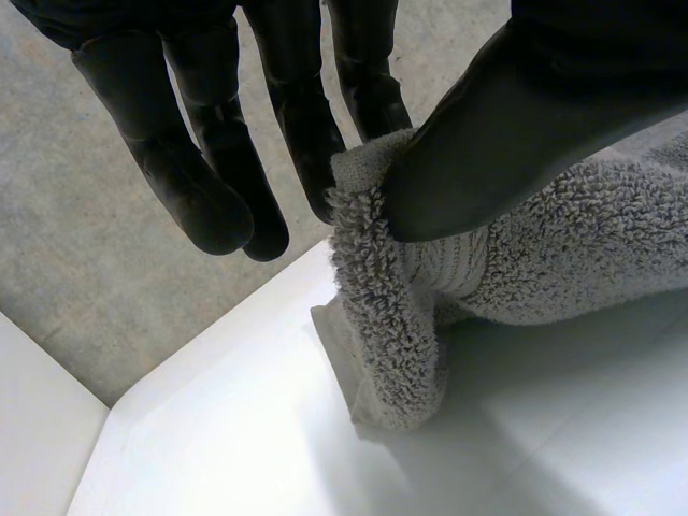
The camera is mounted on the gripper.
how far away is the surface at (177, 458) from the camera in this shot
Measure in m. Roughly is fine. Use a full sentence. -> The estimated depth of the surface at (177, 458) from the camera is 0.39 m.
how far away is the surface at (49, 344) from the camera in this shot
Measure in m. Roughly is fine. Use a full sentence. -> The estimated depth of the surface at (49, 344) from the camera is 0.62 m.
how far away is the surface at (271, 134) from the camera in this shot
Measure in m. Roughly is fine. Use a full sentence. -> The estimated depth of the surface at (271, 134) from the camera is 0.66 m.
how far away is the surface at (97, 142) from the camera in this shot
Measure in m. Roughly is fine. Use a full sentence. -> The estimated depth of the surface at (97, 142) from the camera is 0.59 m.
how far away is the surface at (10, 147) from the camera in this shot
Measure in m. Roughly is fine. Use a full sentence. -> The estimated depth of the surface at (10, 147) from the camera is 0.56 m.
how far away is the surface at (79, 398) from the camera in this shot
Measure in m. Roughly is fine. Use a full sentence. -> The estimated depth of the surface at (79, 398) from the camera is 0.59 m.
